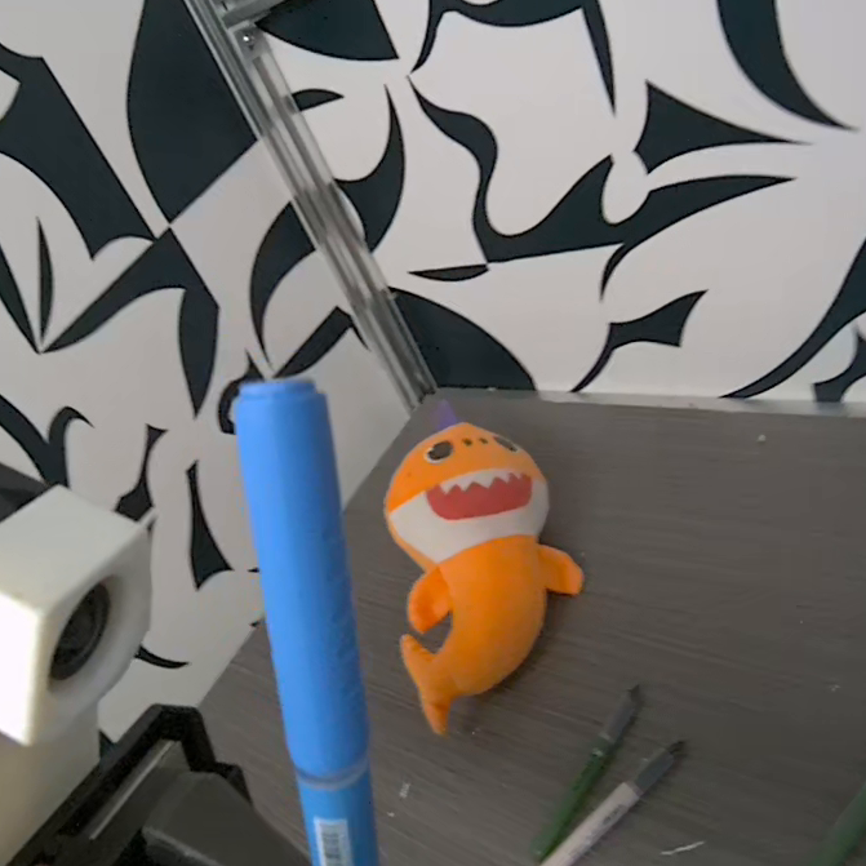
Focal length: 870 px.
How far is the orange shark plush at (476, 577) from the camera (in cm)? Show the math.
Actual size: about 17.2 cm
Opposite edges: (423, 443), (513, 668)
Size in the image = sqrt((513 - 423)^2 + (668 - 443)^2) = 242 px
Distance = focal length * actual size / size in the image = 870 * 17.2 / 242 = 61.8 cm
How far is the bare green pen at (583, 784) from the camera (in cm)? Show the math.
Actual size: about 11.8 cm
Opposite edges: (538, 860), (639, 691)
Size in the image = sqrt((639 - 538)^2 + (860 - 691)^2) = 197 px
Distance = focal length * actual size / size in the image = 870 * 11.8 / 197 = 52.1 cm
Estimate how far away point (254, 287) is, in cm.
83.8
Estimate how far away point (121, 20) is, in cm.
72.1
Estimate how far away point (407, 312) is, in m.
0.92
